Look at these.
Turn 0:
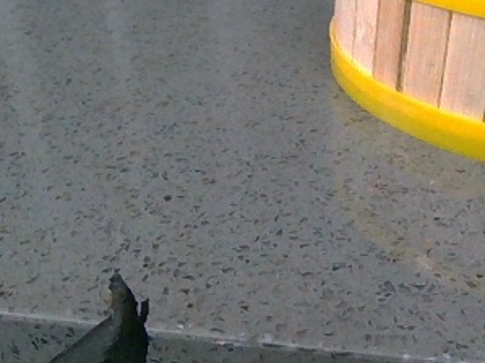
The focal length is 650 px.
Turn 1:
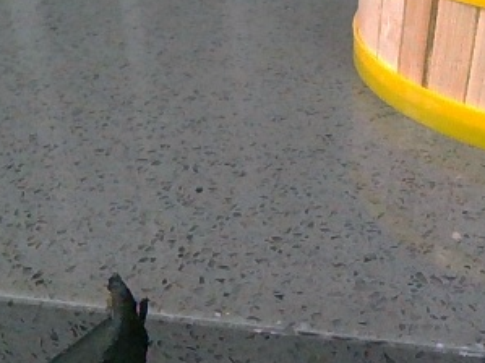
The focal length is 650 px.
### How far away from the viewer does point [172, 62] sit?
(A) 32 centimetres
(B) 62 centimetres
A

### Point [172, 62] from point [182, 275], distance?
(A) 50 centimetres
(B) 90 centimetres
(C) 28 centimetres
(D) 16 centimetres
D

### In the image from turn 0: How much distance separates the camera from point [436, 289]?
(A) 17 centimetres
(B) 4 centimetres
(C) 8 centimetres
A

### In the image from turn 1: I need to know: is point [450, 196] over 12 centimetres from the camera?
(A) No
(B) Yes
B

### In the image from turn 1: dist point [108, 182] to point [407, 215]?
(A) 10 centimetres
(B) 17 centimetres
A

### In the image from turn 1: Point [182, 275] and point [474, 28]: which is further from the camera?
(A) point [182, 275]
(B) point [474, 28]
B

